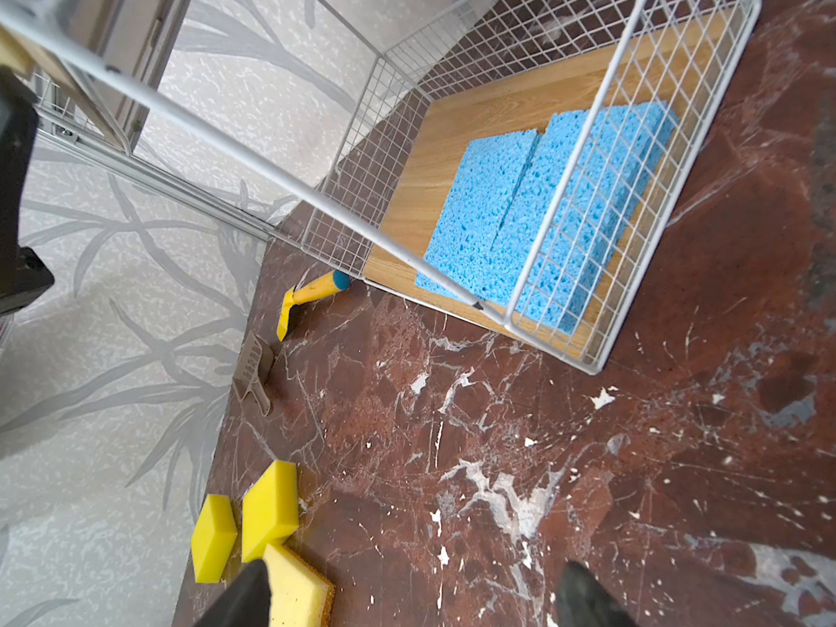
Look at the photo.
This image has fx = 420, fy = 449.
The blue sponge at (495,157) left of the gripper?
nope

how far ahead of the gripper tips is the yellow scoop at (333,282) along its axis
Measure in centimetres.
41.1 cm

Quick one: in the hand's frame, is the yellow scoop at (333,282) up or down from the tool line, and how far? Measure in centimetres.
8.1 cm down

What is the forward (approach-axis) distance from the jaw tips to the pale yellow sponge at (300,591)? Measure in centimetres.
17.3 cm

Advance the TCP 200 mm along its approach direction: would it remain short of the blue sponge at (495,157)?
yep

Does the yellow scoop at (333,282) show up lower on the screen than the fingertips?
nope

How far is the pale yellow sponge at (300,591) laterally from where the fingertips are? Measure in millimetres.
89 mm to the left

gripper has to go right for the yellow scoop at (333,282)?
nope

